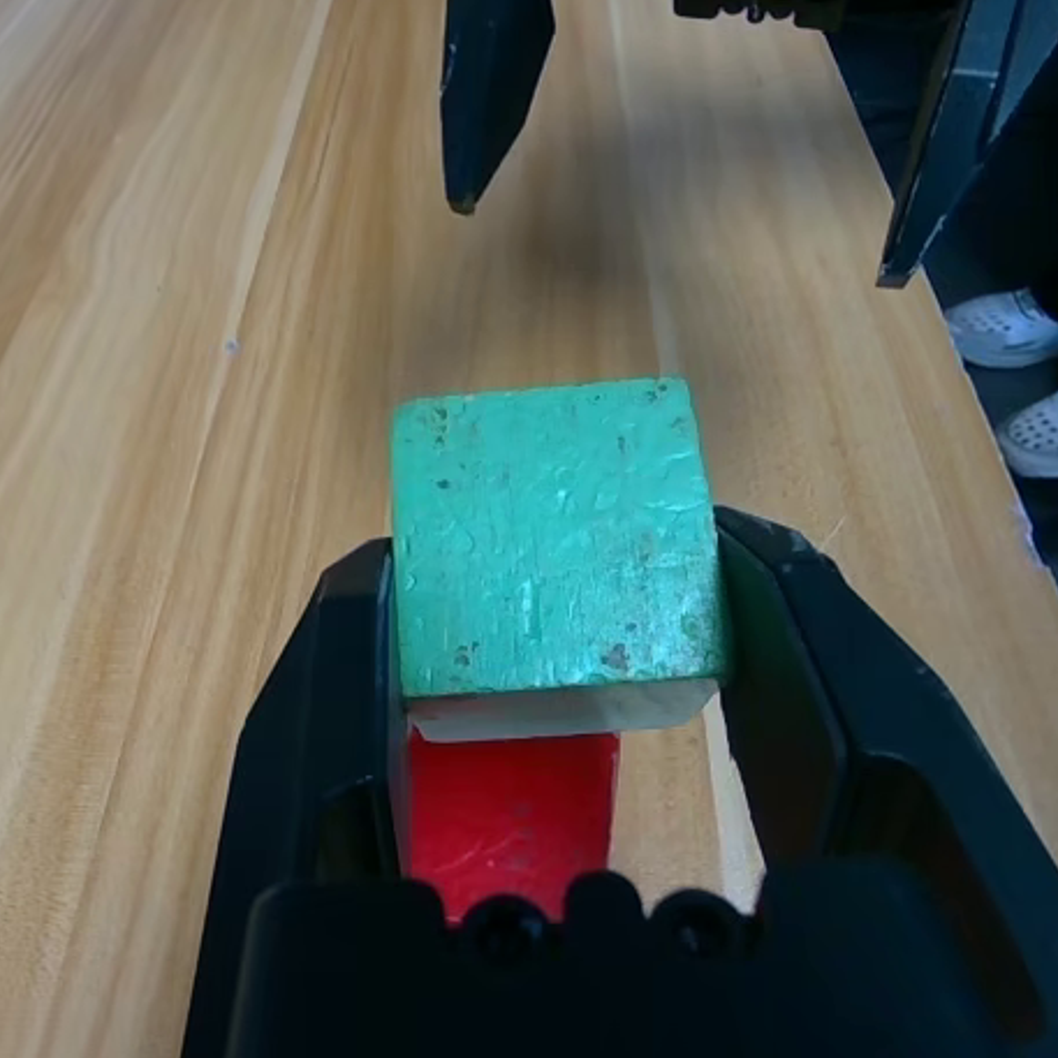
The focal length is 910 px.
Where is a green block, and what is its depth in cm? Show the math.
Location: (556, 540)
Endpoints: (396, 575), (717, 547)
Span in pixels = sqrt((717 - 396)^2 + (575 - 547)^2) = 322 px
Actual span ≈ 3.9 cm
Depth = focal length * actual span / span in pixels = 910 * 3.9 / 322 = 11.0 cm
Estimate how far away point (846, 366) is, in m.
0.276
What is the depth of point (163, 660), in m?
0.233
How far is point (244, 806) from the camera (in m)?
0.081
